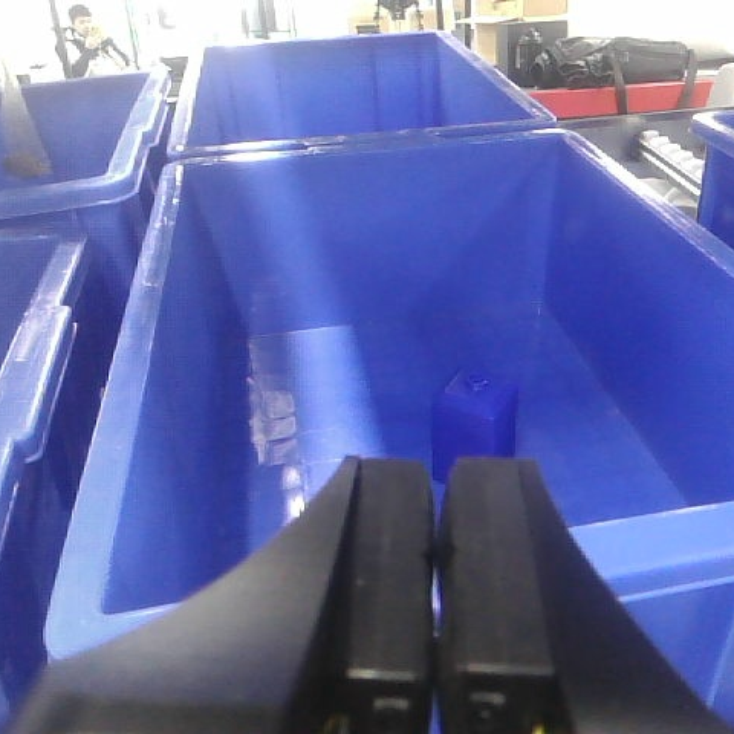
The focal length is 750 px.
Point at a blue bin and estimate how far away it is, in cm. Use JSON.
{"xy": [288, 95], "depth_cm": 105.9}
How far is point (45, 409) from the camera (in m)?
0.36
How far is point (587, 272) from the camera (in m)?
0.63
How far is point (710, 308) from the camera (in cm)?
45.5
